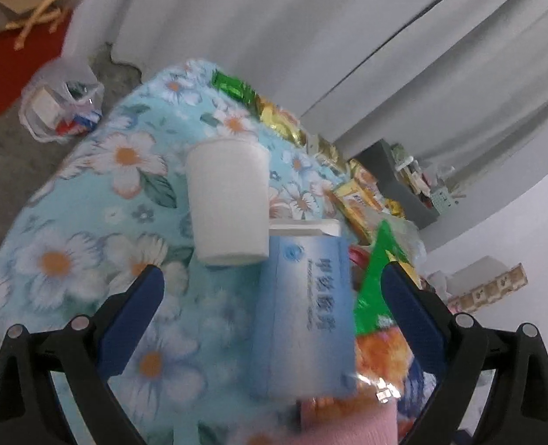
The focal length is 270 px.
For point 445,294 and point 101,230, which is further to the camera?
point 445,294

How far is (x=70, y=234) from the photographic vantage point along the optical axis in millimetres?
140

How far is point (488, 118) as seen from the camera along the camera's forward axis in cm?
110.8

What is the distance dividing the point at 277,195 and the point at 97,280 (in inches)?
8.20

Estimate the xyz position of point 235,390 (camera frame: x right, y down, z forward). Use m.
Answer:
(-0.027, 0.122, 0.164)

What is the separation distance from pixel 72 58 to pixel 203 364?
3.320 ft

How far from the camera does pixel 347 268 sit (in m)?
0.207

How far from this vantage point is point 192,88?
0.296 meters

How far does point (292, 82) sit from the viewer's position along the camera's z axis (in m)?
0.971

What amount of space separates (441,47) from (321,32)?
508 mm

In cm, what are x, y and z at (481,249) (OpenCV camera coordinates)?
(147.9, 23.9, 150.3)

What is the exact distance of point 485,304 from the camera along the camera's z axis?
1.343 m

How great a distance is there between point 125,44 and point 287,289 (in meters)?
1.129

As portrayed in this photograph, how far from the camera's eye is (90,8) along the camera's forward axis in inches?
19.47

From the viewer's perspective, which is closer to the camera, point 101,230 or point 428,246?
point 101,230

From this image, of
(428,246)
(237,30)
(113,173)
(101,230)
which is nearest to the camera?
(101,230)

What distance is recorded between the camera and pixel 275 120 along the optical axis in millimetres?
377

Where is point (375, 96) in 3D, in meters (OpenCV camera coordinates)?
(0.433, -0.522, 0.982)

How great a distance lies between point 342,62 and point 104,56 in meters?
1.010

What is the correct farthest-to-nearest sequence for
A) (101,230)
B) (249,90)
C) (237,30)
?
1. (237,30)
2. (249,90)
3. (101,230)

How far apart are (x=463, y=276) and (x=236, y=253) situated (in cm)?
217.1

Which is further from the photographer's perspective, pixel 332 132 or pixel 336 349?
pixel 332 132

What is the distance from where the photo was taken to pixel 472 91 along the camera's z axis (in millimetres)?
981
